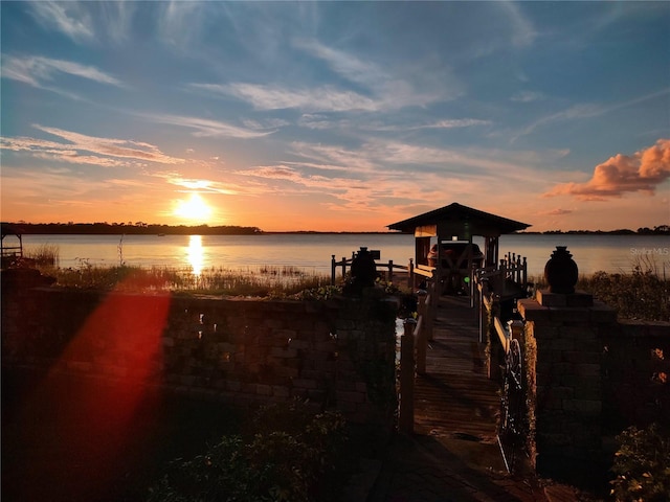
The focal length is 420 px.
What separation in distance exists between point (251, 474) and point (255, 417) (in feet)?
5.33

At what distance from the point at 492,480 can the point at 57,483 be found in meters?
5.09

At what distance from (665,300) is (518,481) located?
38.0 ft

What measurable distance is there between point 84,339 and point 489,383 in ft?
26.2

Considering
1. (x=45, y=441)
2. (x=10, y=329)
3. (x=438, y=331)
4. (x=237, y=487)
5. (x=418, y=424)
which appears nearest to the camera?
(x=237, y=487)

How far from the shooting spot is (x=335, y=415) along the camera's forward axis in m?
5.75

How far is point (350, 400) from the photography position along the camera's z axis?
245 inches

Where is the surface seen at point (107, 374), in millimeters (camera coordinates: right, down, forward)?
(-4167, 2270, 7777)

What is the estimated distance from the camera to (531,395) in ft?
17.9

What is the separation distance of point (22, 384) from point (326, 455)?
650cm

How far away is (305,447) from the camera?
461 centimetres

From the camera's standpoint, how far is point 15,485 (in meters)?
4.79

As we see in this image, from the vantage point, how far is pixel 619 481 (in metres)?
4.32

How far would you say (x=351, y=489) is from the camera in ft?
15.7

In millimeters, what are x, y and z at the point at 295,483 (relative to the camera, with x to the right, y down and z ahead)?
(-372, 2210, 4031)

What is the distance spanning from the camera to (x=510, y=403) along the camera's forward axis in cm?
608

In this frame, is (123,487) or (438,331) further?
(438,331)

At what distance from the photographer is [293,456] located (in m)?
4.44

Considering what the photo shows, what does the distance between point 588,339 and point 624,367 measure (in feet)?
2.18

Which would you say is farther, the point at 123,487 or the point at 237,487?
the point at 123,487

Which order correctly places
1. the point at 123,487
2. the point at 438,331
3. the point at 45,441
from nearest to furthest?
1. the point at 123,487
2. the point at 45,441
3. the point at 438,331

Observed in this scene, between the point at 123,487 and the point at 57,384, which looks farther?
the point at 57,384

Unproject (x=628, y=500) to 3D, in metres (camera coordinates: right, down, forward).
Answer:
(2.98, 2.54, 4.32)
